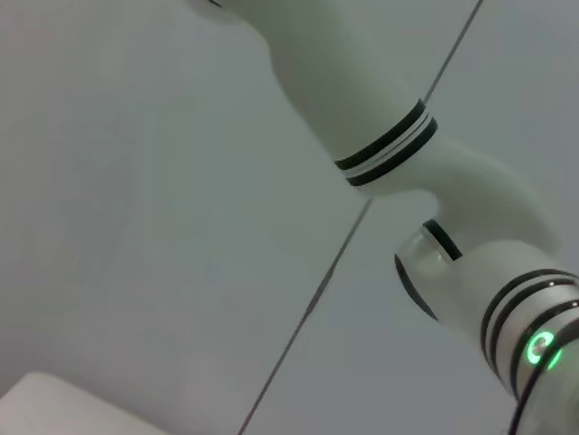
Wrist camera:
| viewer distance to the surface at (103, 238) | 65.4 cm |
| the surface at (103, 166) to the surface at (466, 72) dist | 31.0 cm |
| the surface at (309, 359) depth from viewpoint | 68.7 cm |
